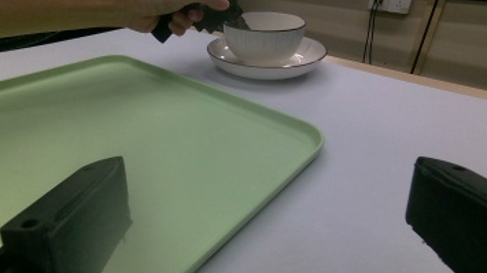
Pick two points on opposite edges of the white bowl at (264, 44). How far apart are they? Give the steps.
True size ≈ 10.6 cm
Edges: (225, 39), (302, 39)
Apparent size = 302 - 225 = 77 px
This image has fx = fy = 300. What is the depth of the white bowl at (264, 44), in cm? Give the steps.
Distance = focal length × true size / apparent size = 300 × 10.6 / 77 = 41.3 cm
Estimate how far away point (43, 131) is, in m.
0.299
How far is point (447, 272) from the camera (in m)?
0.180
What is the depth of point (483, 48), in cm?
122.2
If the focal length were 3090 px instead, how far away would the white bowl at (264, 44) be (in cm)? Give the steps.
Distance = focal length × true size / apparent size = 3090 × 10.6 / 77 = 425.4 cm
